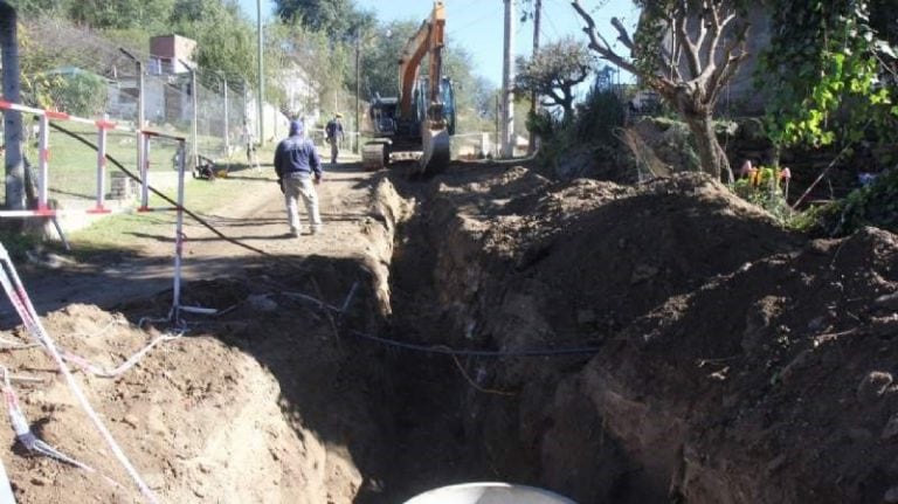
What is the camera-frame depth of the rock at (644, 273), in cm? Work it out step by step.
Edge pixels: (630, 279), (659, 270)
Real size parallel to the image plane ≈ 25.0 cm
Size in the image = √((659 - 630)² + (279 - 270)²) = 30 px
Focal length ≈ 830 px
Distance from the camera = focal length · real size / size in the image = 830 · 25.0 / 30 = 691.7 cm
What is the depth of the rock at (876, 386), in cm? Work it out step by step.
Edge pixels: (858, 385), (895, 385)
Real size parallel to the image plane ≈ 16.0 cm
Size in the image = 895 - 858 = 37 px
Distance from the camera = focal length · real size / size in the image = 830 · 16.0 / 37 = 358.9 cm
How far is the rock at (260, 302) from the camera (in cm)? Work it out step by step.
Edge pixels: (248, 302), (276, 302)
Real size parallel to the image plane ≈ 25.5 cm
Size in the image = 276 - 248 = 28 px
Distance from the camera = focal length · real size / size in the image = 830 · 25.5 / 28 = 755.9 cm
